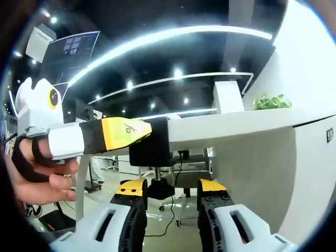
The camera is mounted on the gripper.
- the white desk at pixel (236, 123) camera range: 10 centimeters
- the black fixture at pixel (152, 150) distance to camera: 11 centimeters
- sensor-to-surface at (243, 81) distance: 303 centimeters
- estimated depth of the surface at (106, 96): 358 centimeters
- range to the surface at (244, 55): 211 centimeters
- the surface at (226, 198) distance to camera: 6 centimeters
- farther item, the surface at (164, 61) vs the surface at (154, 128): the surface at (164, 61)
- the surface at (244, 55) ↔ the black fixture at pixel (152, 150) distance: 343 centimeters
